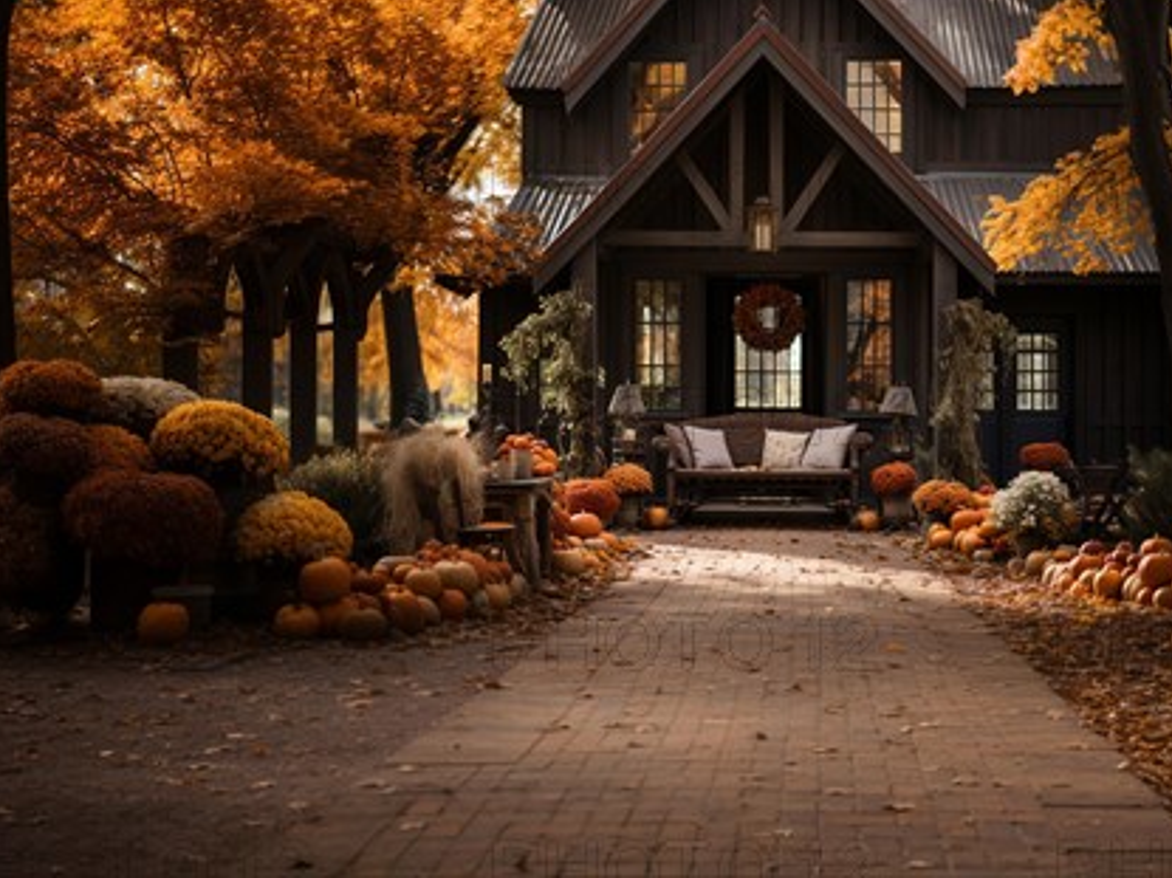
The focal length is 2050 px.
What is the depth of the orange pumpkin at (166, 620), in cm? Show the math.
Endpoints: (135, 623), (191, 623)
True size ≈ 34.1 cm
Size in the image = 191 - 135 = 56 px
Distance from the camera = focal length * true size / size in the image = 2050 * 34.1 / 56 = 1248.3 cm
